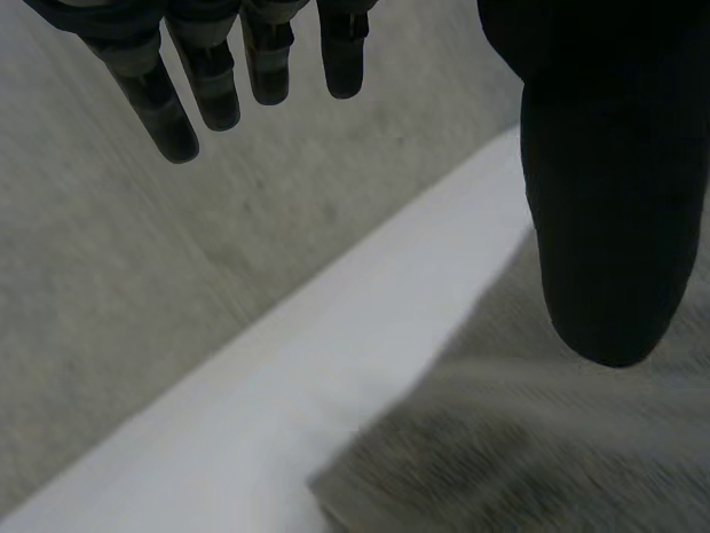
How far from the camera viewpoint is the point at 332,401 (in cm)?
41.4

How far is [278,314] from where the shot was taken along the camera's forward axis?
0.656 meters

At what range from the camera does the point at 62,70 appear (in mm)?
566

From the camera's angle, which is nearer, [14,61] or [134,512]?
[134,512]

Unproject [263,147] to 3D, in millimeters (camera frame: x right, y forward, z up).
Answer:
(-139, 692, 183)

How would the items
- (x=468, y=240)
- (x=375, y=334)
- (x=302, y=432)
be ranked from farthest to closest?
(x=468, y=240)
(x=375, y=334)
(x=302, y=432)

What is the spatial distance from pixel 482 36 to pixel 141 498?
98.4cm

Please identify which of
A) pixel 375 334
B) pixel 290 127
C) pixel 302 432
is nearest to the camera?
pixel 302 432

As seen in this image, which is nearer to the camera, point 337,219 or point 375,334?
point 375,334

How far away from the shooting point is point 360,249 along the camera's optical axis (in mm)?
735

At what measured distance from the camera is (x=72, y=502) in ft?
1.552

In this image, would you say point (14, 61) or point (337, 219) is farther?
point (337, 219)

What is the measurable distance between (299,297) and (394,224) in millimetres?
212

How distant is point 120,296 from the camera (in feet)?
1.935

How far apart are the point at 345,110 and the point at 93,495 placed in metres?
0.639

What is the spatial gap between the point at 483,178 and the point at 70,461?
0.731 m

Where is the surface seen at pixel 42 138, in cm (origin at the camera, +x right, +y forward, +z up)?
(-38.4, 55.4, 15.8)

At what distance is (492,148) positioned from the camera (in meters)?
0.894

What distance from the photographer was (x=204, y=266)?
643 mm

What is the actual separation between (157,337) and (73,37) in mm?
401

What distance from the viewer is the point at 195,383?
585 mm

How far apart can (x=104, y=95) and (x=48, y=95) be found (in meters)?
0.062

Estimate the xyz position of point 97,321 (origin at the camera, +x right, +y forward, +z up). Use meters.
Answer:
(-0.330, 0.576, -0.071)
